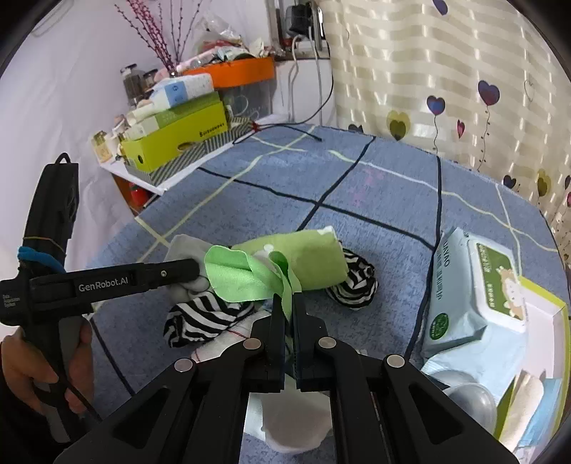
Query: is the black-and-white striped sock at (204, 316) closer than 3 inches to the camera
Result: no
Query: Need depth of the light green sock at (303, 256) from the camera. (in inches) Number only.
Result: 7.5
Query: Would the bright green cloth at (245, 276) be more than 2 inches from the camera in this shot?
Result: yes
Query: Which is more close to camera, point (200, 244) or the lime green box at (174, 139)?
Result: point (200, 244)
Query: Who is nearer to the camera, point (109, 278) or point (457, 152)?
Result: point (109, 278)
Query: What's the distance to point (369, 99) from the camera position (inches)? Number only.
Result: 16.8
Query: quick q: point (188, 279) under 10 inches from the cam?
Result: yes
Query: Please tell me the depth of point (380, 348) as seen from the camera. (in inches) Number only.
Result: 6.3
